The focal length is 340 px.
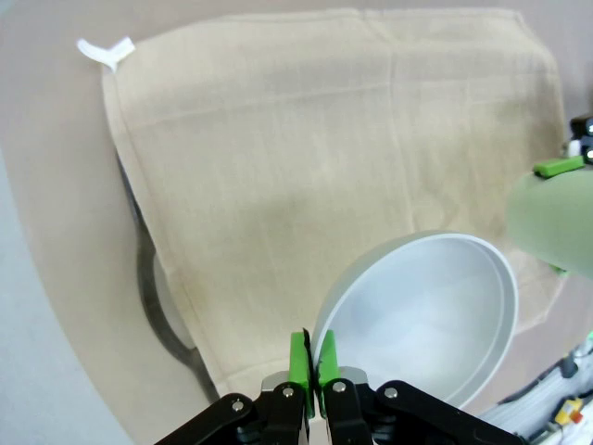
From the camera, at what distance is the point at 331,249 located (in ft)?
0.866

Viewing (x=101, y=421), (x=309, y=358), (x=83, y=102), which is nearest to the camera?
(x=309, y=358)

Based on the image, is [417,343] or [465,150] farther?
[465,150]

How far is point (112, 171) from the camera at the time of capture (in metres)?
0.218

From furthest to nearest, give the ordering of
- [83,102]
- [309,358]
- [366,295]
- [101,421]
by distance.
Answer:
[101,421], [83,102], [366,295], [309,358]

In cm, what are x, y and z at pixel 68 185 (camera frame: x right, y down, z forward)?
(-16.6, -3.3, 21.1)

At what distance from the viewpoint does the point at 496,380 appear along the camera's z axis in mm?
371

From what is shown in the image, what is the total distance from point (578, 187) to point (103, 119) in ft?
1.097

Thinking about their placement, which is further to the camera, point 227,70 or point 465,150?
point 465,150

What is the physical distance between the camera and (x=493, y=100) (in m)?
0.274

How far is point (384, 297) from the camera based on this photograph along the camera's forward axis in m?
0.161

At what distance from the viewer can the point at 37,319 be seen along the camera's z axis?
224 mm

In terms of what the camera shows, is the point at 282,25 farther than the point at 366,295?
Yes

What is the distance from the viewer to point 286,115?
232 mm

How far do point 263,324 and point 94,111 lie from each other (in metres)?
0.211

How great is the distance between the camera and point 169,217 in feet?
0.766

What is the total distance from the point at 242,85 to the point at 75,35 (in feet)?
0.461

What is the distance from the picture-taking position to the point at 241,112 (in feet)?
0.734

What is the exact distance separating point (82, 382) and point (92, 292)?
9.9cm

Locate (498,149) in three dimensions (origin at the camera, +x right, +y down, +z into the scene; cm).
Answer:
(20.8, -8.0, 28.7)

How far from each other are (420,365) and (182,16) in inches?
11.11

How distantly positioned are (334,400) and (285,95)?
20.2cm

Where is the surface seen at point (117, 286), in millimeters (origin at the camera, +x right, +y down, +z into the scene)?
(-135, 45, 236)
